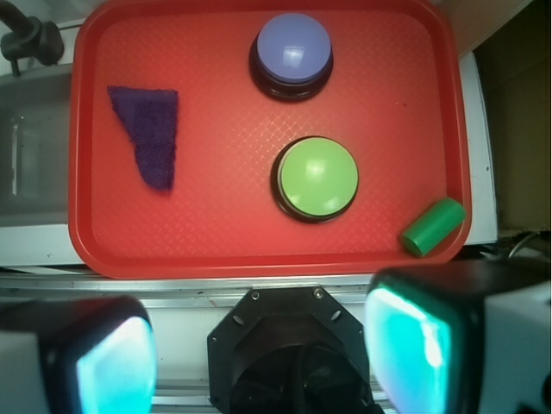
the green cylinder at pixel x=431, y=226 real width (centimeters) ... 3
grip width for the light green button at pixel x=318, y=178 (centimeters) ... 7
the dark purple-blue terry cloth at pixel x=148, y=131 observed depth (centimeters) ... 29
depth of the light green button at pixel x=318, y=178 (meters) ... 0.26
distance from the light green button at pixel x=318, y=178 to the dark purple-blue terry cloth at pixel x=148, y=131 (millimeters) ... 176
